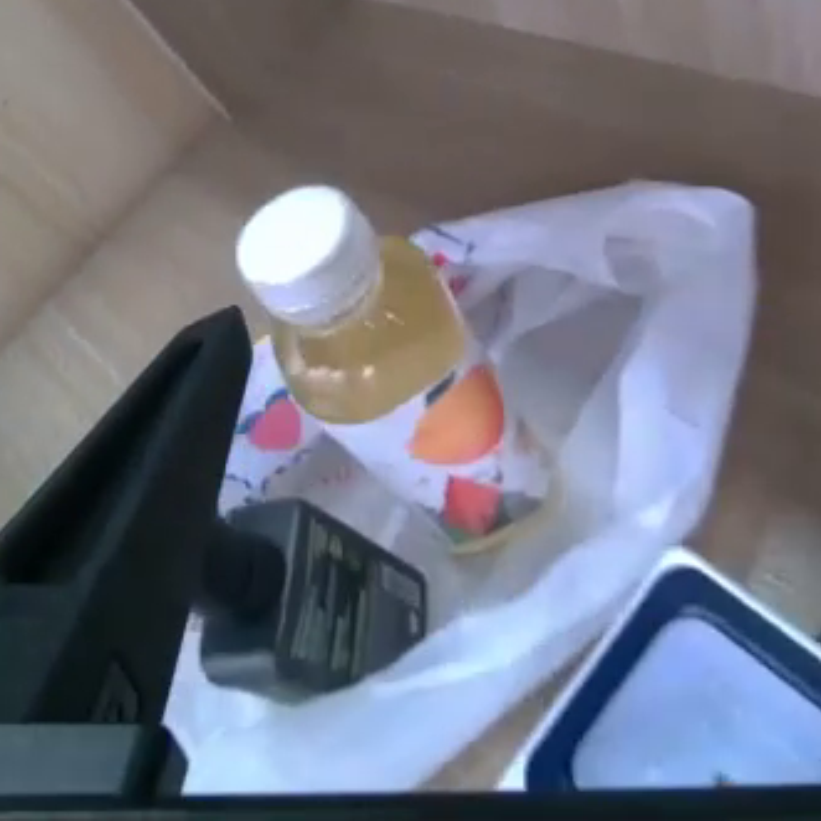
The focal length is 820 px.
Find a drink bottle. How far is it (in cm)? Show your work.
Pixel: (360, 313)
Edge pixels: (314, 413), (463, 324)
Size in the image = √((463 − 314)² + (413 − 324)²) = 174 px
Real size ≈ 5.7 cm
Distance = focal length × real size / size in the image = 820 × 5.7 / 174 = 26.9 cm
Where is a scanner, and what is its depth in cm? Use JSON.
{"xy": [727, 698], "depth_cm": 23.7}
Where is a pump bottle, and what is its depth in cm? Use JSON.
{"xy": [321, 599], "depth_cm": 28.6}
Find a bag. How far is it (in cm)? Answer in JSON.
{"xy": [665, 276], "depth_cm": 35.1}
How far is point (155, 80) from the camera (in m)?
0.607
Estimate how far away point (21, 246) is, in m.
0.601
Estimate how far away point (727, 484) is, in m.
0.336
